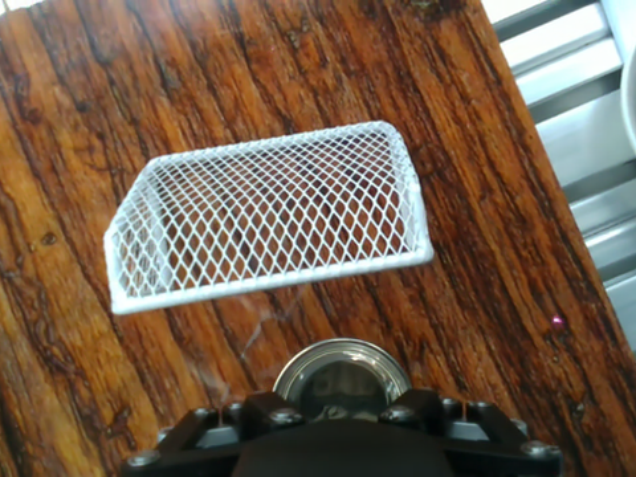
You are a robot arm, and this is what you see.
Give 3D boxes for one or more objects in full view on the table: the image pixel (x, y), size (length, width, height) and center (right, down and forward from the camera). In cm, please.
1. white wire mesh basket: [341, 202]; [11.7, 6.4, 6.8]; [-2.0, -1.4, 25.0] cm

